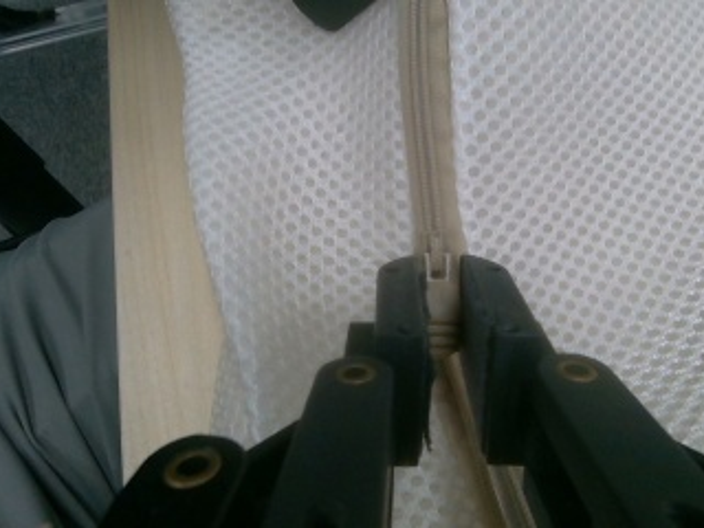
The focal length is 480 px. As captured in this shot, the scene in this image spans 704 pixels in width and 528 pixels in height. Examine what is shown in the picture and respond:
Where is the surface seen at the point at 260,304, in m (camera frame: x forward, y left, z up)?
(0.121, 0.022, -0.010)

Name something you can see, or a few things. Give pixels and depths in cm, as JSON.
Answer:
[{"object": "cream zipper tape", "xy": [425, 122], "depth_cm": 11.5}]

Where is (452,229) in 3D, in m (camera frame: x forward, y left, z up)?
(0.108, -0.023, 0.008)

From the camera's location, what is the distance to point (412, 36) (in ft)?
0.397

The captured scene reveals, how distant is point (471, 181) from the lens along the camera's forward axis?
114mm

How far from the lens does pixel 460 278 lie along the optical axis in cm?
9.4

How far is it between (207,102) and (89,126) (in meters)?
0.982

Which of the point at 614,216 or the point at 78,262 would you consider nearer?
the point at 614,216

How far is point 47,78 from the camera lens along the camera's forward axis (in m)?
1.045

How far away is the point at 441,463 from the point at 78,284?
18.3cm

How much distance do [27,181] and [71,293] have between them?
192 millimetres

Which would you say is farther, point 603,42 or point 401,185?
point 603,42

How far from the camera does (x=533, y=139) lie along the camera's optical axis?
0.133 meters

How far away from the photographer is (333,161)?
0.140 meters

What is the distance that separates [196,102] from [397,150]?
7.3cm

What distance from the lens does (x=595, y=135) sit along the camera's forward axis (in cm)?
13.3

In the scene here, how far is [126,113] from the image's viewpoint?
177 mm

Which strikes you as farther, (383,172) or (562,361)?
(383,172)
